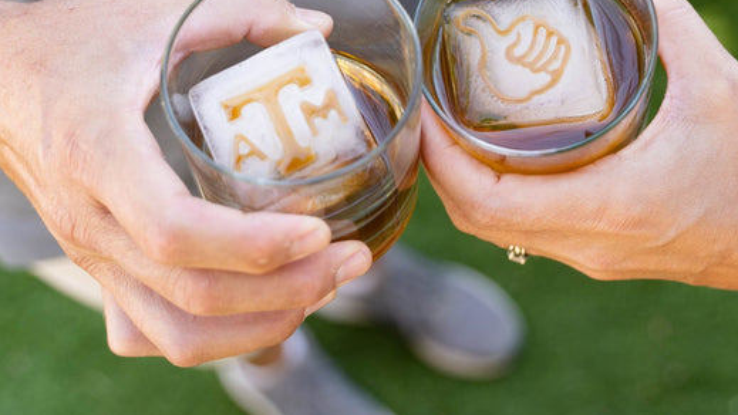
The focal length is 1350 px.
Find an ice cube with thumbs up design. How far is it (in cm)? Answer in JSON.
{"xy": [526, 56], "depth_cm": 44.6}
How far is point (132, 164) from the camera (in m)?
0.407
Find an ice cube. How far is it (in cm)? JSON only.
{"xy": [282, 112], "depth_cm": 42.4}
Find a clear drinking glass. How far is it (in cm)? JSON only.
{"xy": [360, 63], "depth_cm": 47.0}
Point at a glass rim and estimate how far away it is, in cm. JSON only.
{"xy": [327, 175], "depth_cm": 39.9}
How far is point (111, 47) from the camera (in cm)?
43.6
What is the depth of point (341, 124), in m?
0.423
